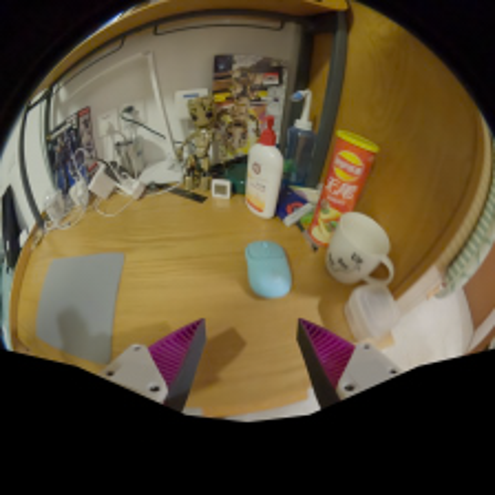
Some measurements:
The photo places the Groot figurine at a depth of 352 millimeters.
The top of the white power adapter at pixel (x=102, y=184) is 89 millimeters above the table.
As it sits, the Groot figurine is 217 millimeters tall.
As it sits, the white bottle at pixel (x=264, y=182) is 166 millimeters tall.
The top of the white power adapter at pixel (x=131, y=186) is 46 millimeters above the table.
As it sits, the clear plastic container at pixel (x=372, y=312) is 44 millimeters tall.
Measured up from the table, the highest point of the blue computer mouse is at 29 millimeters.
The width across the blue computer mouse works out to 65 millimeters.
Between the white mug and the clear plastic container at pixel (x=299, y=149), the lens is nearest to the white mug.
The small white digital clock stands 40 millimeters high.
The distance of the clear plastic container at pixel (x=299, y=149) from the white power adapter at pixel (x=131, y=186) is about 418 millimeters.
